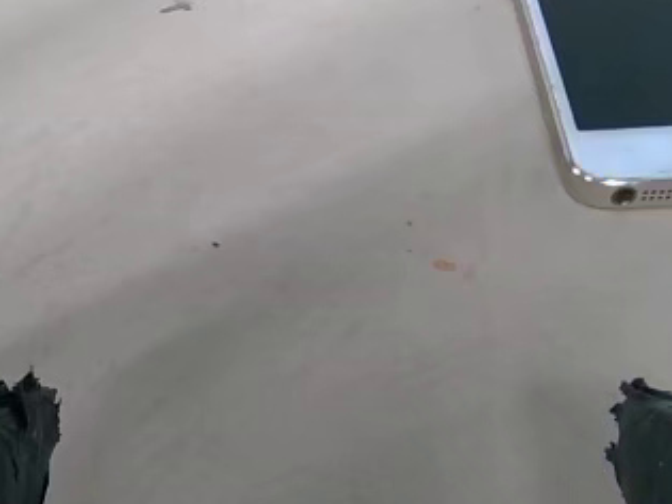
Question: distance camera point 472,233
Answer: 17 centimetres

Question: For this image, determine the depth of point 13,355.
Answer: 15 centimetres

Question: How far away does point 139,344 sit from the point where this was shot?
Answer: 15 centimetres

